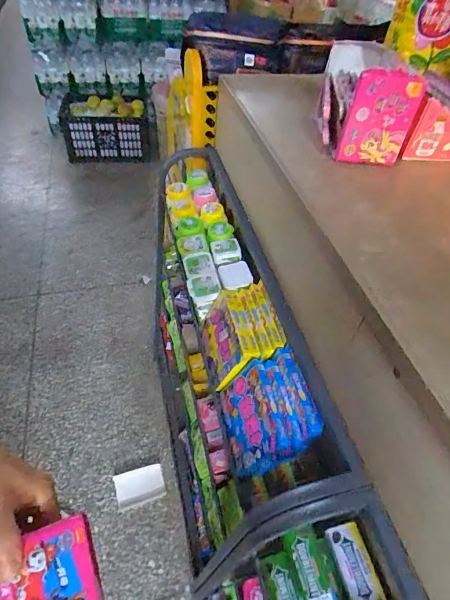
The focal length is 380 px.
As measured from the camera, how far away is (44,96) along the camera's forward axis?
2119 mm

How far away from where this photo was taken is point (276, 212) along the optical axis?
49.7 cm

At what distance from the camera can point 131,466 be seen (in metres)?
1.05

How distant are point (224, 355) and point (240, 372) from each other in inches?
1.55

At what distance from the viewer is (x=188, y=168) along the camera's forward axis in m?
0.70

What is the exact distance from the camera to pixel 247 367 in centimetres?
45.2

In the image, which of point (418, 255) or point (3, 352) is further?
point (3, 352)

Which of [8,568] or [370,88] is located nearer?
[8,568]

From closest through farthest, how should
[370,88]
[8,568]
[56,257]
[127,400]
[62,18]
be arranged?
[8,568]
[370,88]
[127,400]
[56,257]
[62,18]

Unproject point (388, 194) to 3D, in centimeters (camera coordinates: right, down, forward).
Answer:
(17.1, -11.1, 39.7)

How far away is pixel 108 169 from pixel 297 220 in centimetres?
181.8

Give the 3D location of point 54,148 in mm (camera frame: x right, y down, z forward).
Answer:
(-898, -797, 2005)

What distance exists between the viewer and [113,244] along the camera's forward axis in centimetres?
166.0

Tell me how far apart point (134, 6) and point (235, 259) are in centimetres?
200.7

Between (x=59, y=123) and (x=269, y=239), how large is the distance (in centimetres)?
201.3

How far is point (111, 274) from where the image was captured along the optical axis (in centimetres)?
153.6

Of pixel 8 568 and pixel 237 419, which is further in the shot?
pixel 237 419

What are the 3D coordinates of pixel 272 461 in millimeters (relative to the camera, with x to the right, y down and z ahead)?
(52, 174, 410)

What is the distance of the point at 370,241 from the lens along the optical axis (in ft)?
1.16

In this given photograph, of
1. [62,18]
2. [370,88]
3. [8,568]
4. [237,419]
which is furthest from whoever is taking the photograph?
[62,18]

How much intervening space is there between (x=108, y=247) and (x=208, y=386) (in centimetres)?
121.0

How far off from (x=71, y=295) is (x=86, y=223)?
432 mm

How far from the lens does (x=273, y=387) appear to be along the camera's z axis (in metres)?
0.43
